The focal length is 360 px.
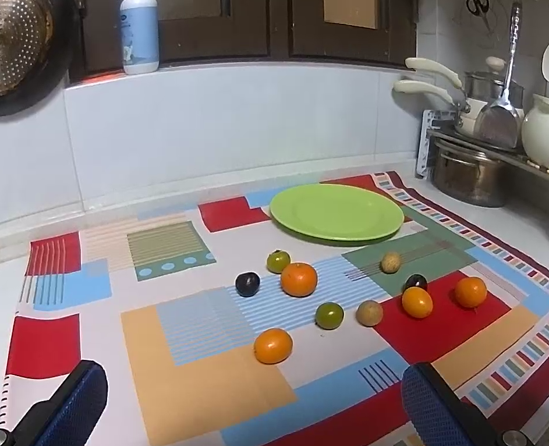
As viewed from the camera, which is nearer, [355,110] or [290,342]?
[290,342]

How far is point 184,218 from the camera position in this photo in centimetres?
57.5

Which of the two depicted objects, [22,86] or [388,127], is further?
[388,127]

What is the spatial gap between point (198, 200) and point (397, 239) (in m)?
0.330

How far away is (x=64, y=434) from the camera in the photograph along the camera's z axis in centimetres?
6.7

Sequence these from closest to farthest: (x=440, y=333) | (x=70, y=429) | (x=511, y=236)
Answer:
(x=70, y=429)
(x=440, y=333)
(x=511, y=236)

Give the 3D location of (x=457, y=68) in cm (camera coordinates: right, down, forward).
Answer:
(45.6, -39.5, 75.1)

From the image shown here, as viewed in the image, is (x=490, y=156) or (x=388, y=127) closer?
(x=490, y=156)

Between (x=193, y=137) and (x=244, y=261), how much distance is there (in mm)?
237

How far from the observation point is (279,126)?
0.631m

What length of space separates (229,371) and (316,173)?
0.468 m

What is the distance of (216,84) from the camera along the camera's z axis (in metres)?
0.550

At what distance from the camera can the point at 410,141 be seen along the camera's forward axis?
2.586 ft

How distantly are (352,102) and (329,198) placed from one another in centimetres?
20.8

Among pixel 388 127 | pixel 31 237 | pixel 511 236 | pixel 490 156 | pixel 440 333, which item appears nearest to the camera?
pixel 440 333

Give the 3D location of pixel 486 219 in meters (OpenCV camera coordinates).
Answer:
(0.414, -0.016, 0.609)

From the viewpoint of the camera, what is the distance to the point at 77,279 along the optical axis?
424mm

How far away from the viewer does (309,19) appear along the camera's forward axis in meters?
0.633

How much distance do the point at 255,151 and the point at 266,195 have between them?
0.269 feet

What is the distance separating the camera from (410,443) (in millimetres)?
224

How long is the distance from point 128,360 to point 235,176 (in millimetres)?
395

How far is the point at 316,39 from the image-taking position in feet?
2.157

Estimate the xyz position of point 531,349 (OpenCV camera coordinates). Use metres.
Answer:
(0.289, 0.129, 0.303)
